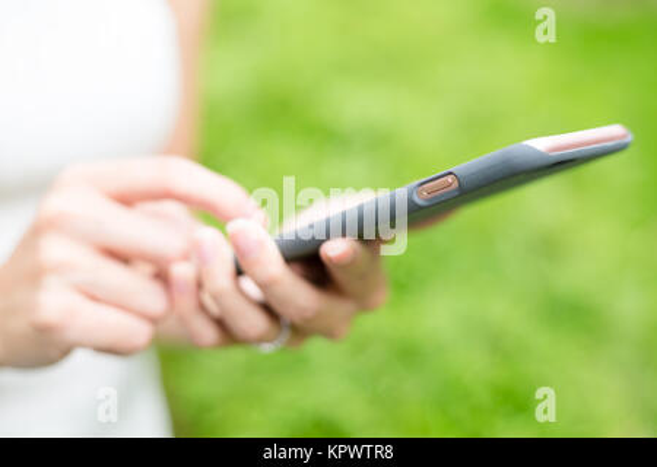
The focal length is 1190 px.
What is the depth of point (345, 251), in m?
0.45
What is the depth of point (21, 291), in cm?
46.1
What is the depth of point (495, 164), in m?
0.39
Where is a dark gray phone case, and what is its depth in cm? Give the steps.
Pixel: (465, 191)
Endpoints: (278, 244), (628, 133)
Apparent span = √((628 − 278)² + (244 − 133)²) = 367 px
True span ≈ 12.5 cm
Distance from the camera = focal length × true span / apparent span = 1190 × 12.5 / 367 = 40.5 cm
